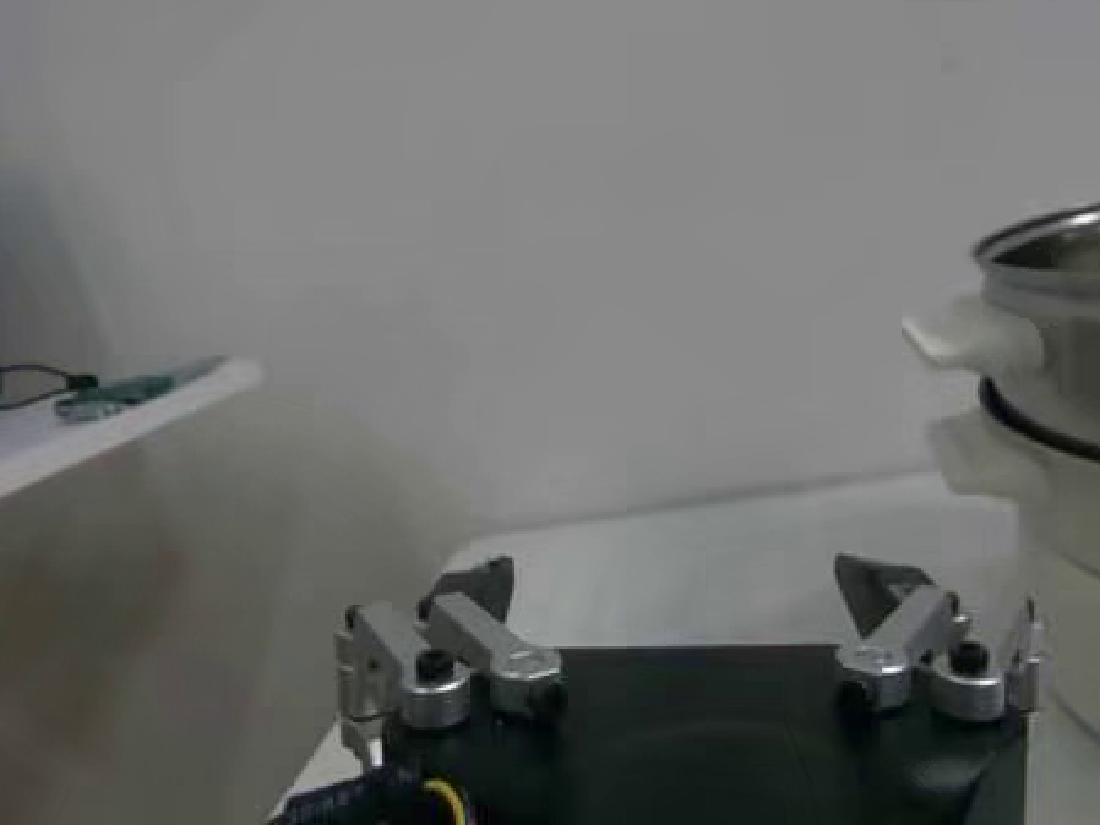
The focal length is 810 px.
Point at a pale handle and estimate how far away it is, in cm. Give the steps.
Pixel: (978, 339)
Edge pixels: (905, 335), (1039, 335)
Size in the image = 1039 - 905 = 134 px
True size ≈ 6.0 cm
Depth = focal length * true size / size in the image = 810 * 6.0 / 134 = 36.3 cm
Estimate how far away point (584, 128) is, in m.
0.661
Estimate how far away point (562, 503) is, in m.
0.751
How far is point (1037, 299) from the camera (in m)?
0.318
